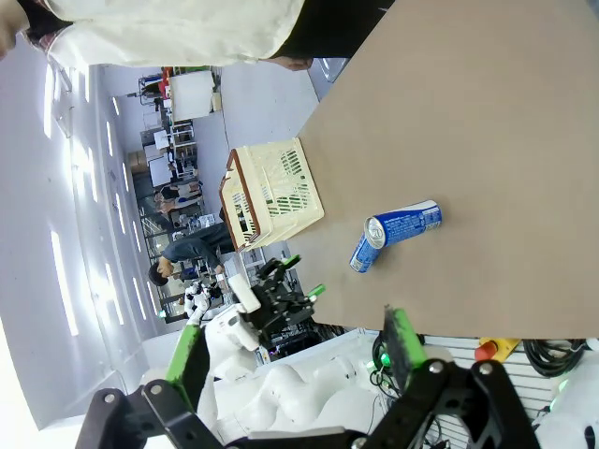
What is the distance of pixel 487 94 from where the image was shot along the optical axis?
401 mm

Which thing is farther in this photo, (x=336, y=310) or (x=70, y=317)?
(x=70, y=317)

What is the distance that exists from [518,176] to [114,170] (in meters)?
5.833

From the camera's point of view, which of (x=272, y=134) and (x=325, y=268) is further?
(x=272, y=134)

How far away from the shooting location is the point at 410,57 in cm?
50.8

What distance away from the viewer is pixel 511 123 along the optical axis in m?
0.380

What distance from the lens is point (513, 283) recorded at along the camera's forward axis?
1.449ft

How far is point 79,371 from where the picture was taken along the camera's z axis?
2.594 metres

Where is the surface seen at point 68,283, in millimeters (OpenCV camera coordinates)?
(-2466, 565, 3004)

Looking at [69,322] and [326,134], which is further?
[69,322]

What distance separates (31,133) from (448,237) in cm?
373.3

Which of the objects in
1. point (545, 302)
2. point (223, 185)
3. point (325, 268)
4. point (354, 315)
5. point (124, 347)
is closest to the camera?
point (545, 302)

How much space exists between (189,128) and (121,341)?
12.186ft

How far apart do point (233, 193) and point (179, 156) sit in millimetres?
4751

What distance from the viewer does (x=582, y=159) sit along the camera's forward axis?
29.7 cm

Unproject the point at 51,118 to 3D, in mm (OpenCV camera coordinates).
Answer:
(-2981, -1353, 3143)

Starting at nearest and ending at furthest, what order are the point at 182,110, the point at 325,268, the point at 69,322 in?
the point at 325,268 < the point at 69,322 < the point at 182,110

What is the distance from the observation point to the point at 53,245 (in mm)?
2809

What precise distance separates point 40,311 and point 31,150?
159.6 cm

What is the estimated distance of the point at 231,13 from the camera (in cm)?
54.9

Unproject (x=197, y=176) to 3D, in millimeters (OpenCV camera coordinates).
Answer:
(-1825, -976, 5828)

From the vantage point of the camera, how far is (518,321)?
17.42 inches

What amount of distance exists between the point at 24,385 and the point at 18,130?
223.8 centimetres
